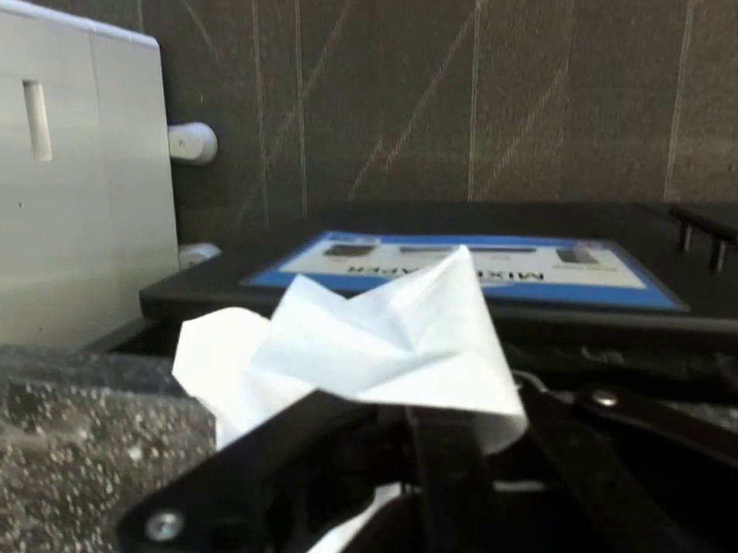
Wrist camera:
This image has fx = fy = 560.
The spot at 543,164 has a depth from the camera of 98 cm.
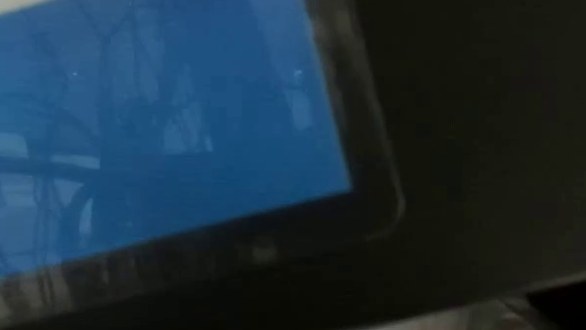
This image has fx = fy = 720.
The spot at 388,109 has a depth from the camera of 11 cm.
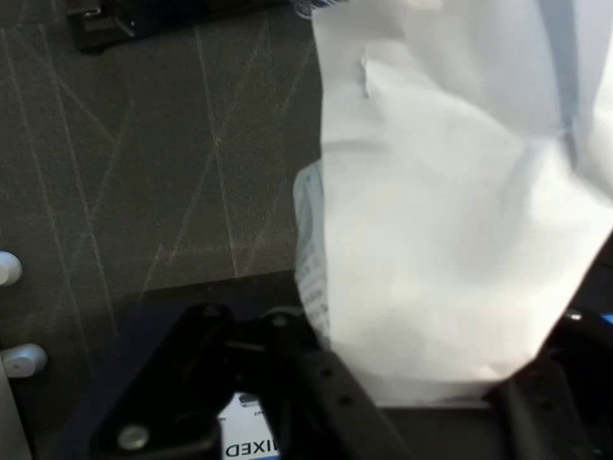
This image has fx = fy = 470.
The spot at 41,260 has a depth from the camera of 104 cm.
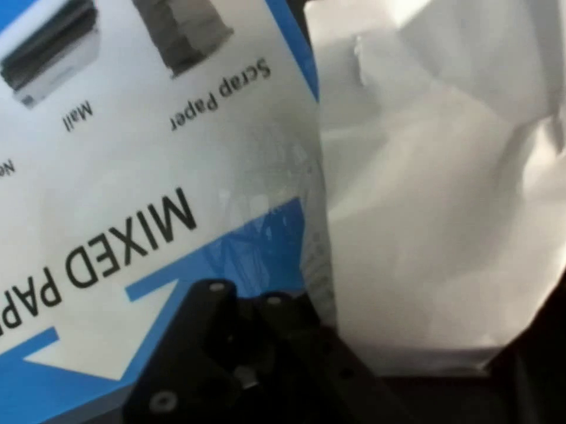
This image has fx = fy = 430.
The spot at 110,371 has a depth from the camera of 19 cm.
